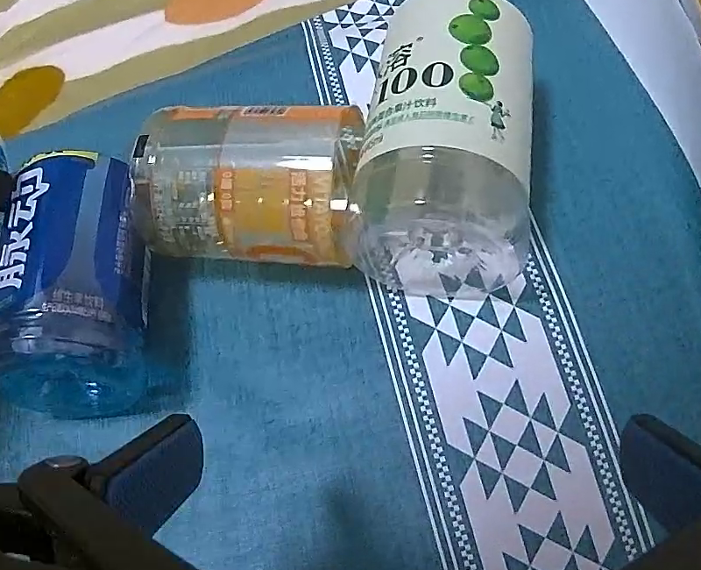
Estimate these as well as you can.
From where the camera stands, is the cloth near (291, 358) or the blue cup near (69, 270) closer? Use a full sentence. From the camera's viewpoint, the closer of the cloth near (291, 358) and the blue cup near (69, 270) is the blue cup.
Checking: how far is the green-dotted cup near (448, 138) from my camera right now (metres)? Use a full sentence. The z-distance from the camera to the green-dotted cup near (448, 138) is 0.193 m.
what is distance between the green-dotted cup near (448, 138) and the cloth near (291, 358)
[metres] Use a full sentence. A string stretched from the green-dotted cup near (448, 138) to the cloth near (291, 358) would measure 0.100 m.
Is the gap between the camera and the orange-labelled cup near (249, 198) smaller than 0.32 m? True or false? true
